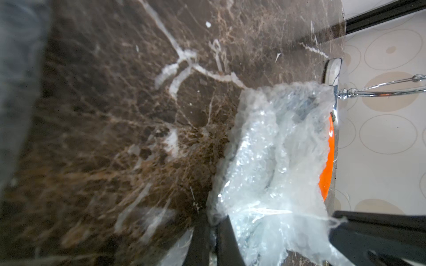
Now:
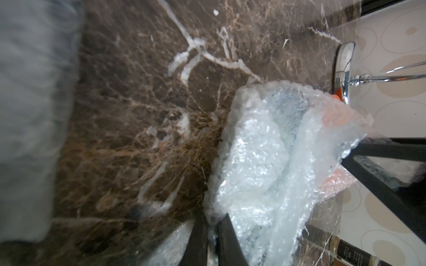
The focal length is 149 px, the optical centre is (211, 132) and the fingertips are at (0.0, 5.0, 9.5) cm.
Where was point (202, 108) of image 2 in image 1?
[192, 123]
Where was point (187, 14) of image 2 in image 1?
[177, 25]
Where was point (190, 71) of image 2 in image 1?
[180, 84]
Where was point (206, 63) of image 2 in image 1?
[196, 75]
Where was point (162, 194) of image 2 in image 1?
[144, 221]
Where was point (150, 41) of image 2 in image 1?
[135, 51]
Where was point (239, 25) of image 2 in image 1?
[232, 38]
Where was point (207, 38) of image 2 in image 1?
[199, 51]
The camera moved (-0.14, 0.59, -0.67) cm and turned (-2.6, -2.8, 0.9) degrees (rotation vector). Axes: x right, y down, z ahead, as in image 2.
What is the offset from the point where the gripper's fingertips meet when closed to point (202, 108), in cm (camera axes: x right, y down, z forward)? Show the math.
In image 1: (192, 123)
Lens distortion: small
Corrected for the turn = (192, 123) rotated by (2.6, 2.8, -0.9) degrees = (199, 116)
Shift in y = 116 - 108 = 8 px, too small to triangulate
Estimated depth ≈ 10.1 cm
Right of the camera = (x - centre x) · depth / focal length = (202 - 211) · 10.1 / 149 = -0.6 cm
Down from the camera = (y - centre y) · depth / focal length = (108 - 132) · 10.1 / 149 = -1.6 cm
From the fingertips = (right, down, depth) - fingertips = (-0.6, -1.6, 10.1) - (0.0, 5.0, 9.5) = (-0.6, -6.6, 0.6) cm
If I closed now, would that point be between the fingertips? no
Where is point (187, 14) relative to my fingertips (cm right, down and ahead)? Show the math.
In image 1: (177, 25)
Lens distortion: small
Corrected for the turn = (177, 25) rotated by (2.6, 2.8, -0.9) degrees = (182, 16)
Shift in x = 182 - 187 = -5 px, too small to triangulate
Estimated depth ≈ 9.0 cm
Right of the camera ≈ -1.4 cm
Down from the camera ≈ -6.7 cm
From the fingertips = (right, down, depth) - fingertips = (-1.4, -6.7, 9.0) - (0.0, 5.0, 9.5) = (-1.4, -11.7, -0.5) cm
If I closed now, would that point be between the fingertips? no
